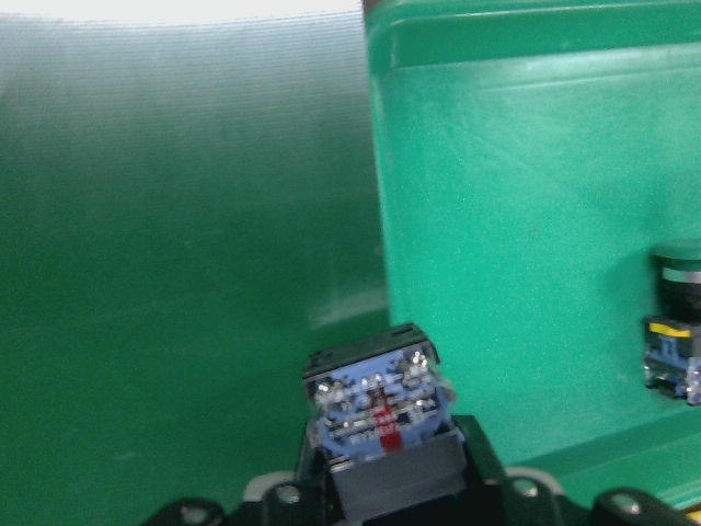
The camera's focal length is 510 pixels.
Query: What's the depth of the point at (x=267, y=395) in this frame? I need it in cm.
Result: Its depth is about 16.2 cm.
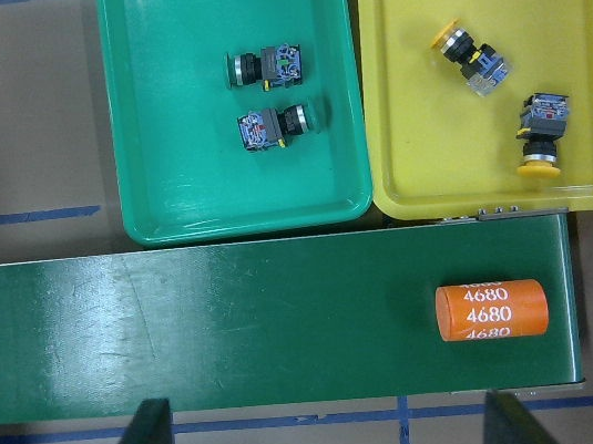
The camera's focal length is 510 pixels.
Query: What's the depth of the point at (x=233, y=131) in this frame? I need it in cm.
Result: Its depth is about 54.1 cm.
